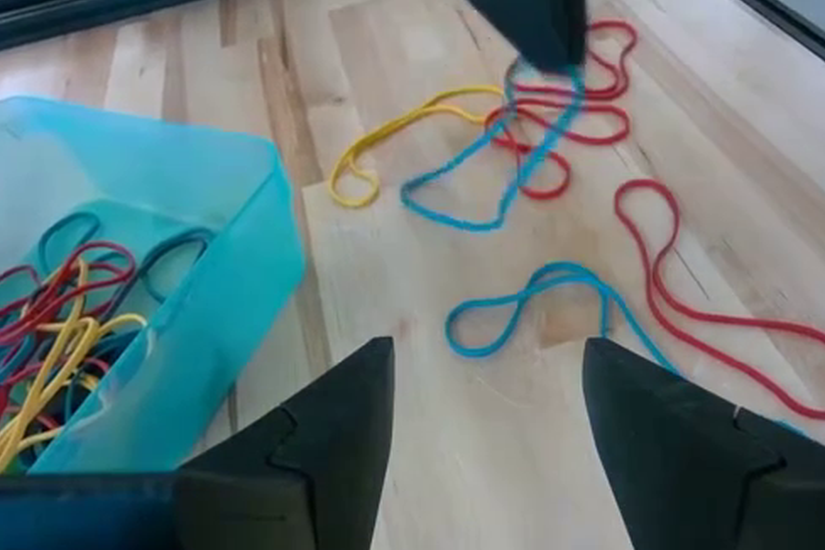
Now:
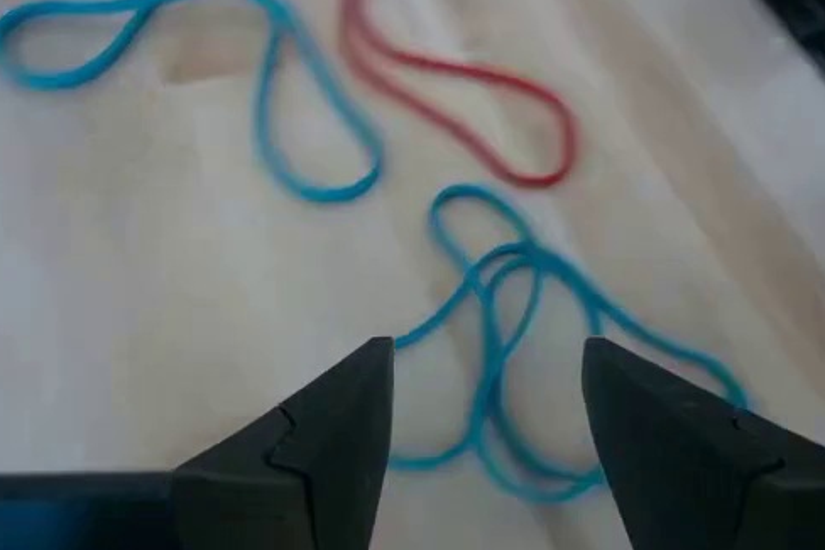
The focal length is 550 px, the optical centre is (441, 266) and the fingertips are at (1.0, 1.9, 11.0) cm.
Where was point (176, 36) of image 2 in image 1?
[542, 314]
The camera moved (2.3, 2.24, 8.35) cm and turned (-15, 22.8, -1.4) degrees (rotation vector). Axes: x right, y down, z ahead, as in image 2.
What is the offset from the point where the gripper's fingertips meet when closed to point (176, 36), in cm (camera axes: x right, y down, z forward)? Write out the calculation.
Match in image 1: (542, 314)
Lens distortion: small
Without the rotation = (542, 314) rotated by (15, -22.8, 1.4) degrees = (319, 166)
Shift in x = 319 - 176 = 143 px
Pixels from centre = 319 - 441 = -122 px
Depth = (focal length × move right - pixels from centre × move ahead) / shift = (550 × 2.3 - (-122) × 8.35) / 143 = (1265 - (-1018.7)) / 143 = 2283.7 / 143 = 16.0 cm
Right of the camera = (x - centre x) × depth / focal length = (176 - 441) × 16.0 / 550 = -7.7 cm
Down from the camera = (y - centre y) × depth / focal length = (36 - 266) × 16.0 / 550 = -6.7 cm
Offset = (right, down, depth) - fingertips = (-7.7, -6.7, 16.0) - (1.0, 1.9, 11.0) = (-8.7, -8.6, 5.0) cm
Is that point where the fingertips would close? no
